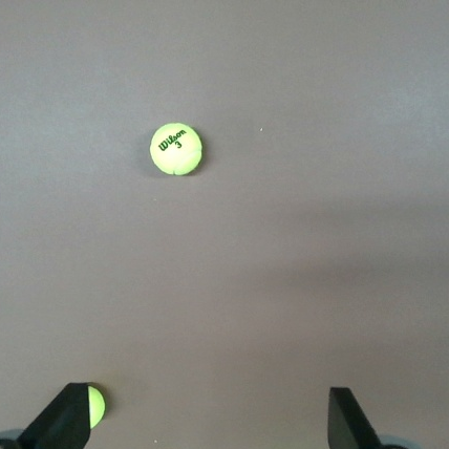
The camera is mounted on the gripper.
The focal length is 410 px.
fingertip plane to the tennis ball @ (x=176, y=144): 37.4 cm.
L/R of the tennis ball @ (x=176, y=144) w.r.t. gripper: Left.
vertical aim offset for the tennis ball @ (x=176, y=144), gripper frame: Up: 17.4 cm.
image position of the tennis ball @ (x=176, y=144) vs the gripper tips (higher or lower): Higher.
